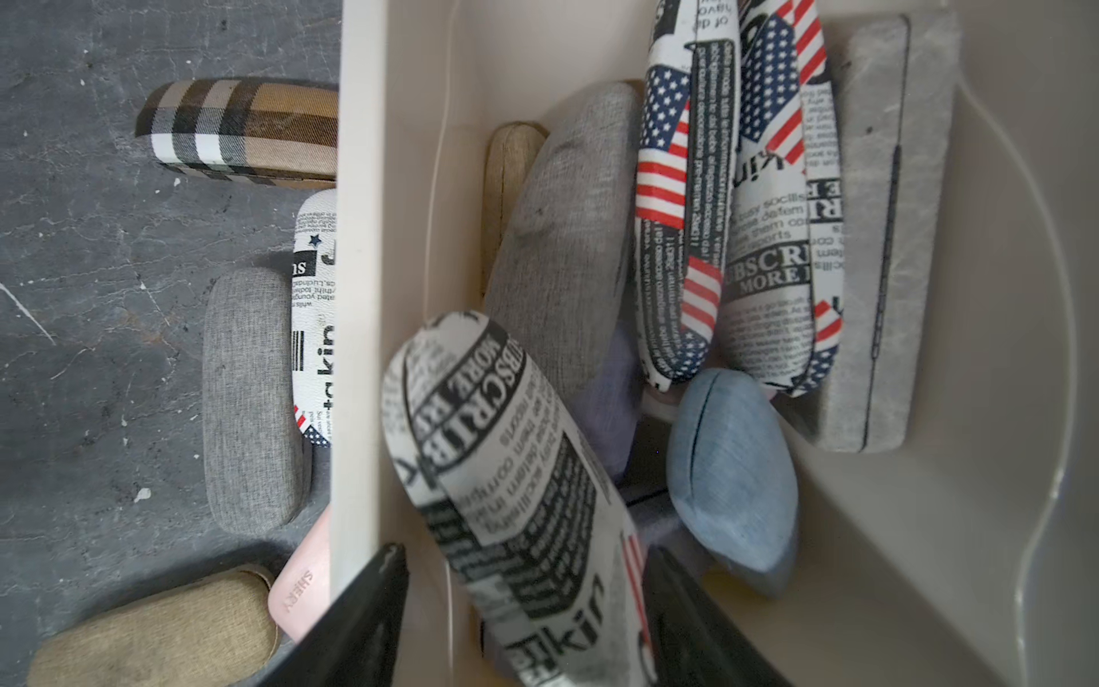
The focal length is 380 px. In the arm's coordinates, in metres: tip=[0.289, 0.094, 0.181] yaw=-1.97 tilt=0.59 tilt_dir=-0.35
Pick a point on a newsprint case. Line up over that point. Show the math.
Newsprint case: at (510, 476)
Spot straight below the gripper: (531, 563)
Offset right in the picture ~ -0.003 m
Offset up in the picture ~ 0.023 m
Picture right, in the arm's axes = (cos(yaw), sin(yaw)) = (cos(-1.97), sin(-1.97)) = (-0.389, -0.921)
Picture up, in the arm's axes = (-sin(yaw), cos(yaw)) = (0.921, -0.389)
Move = offset right * picture right + offset up * picture up = -0.003 * (-0.389, -0.921) + 0.023 * (0.921, -0.389) = (0.022, -0.006) m
Target = tip + move = (0.289, 0.094) + (0.022, -0.006) = (0.311, 0.088) m
Length of the move = sqrt(0.022**2 + (-0.006)**2) = 0.023 m
Lined up to begin with (within 0.02 m)? 0.023 >= 0.02, so no
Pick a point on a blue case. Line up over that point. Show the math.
Blue case: at (731, 476)
Spot straight below the gripper: (531, 563)
Offset right in the picture ~ 0.074 m
Offset up in the picture ~ 0.010 m
Picture right, in the arm's axes = (cos(yaw), sin(yaw)) = (cos(-1.97), sin(-1.97)) = (-0.389, -0.921)
Picture up, in the arm's axes = (-sin(yaw), cos(yaw)) = (0.921, -0.389)
Move = offset right * picture right + offset up * picture up = 0.074 * (-0.389, -0.921) + 0.010 * (0.921, -0.389) = (-0.020, -0.072) m
Target = tip + move = (0.289, 0.094) + (-0.020, -0.072) = (0.269, 0.022) m
Length of the move = sqrt((-0.020)**2 + (-0.072)**2) = 0.075 m
Lined up to begin with (within 0.02 m)? 0.075 >= 0.02, so no
